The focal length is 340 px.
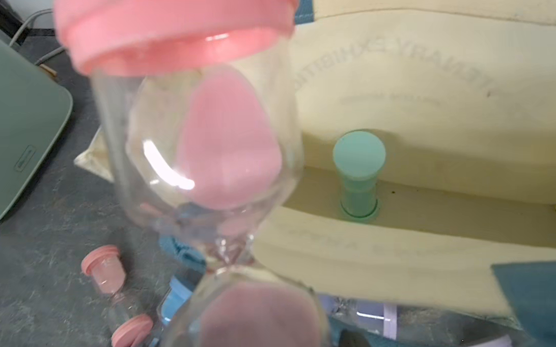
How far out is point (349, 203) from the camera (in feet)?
1.146

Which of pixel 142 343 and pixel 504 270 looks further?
pixel 142 343

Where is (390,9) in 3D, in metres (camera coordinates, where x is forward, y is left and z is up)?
(0.219, -0.071, 0.098)

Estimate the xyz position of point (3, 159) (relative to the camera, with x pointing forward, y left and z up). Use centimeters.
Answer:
(44.7, 37.6, 1.8)

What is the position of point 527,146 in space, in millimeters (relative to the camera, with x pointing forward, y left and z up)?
(259, -182, 19)

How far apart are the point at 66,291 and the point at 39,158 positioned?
0.630ft

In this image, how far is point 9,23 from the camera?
2.167 feet

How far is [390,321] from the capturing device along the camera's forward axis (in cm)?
30.2

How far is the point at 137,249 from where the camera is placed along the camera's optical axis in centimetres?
42.6

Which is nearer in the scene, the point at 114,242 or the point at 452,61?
the point at 452,61

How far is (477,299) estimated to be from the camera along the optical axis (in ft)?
0.497

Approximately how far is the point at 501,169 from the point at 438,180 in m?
0.061

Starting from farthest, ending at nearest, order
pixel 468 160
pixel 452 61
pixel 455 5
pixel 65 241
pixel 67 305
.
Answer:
1. pixel 65 241
2. pixel 67 305
3. pixel 468 160
4. pixel 452 61
5. pixel 455 5

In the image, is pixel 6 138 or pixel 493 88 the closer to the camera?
pixel 493 88

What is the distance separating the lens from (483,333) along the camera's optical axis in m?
0.319

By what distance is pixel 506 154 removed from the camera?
277 mm

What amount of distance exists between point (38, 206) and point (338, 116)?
0.453m

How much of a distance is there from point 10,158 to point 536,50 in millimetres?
579

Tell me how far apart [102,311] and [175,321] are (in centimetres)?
40.0

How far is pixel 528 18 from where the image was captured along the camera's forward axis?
0.622 feet

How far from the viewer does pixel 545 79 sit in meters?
0.209

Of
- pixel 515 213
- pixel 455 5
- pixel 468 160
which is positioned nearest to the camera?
pixel 455 5

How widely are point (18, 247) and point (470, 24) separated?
1.900 ft
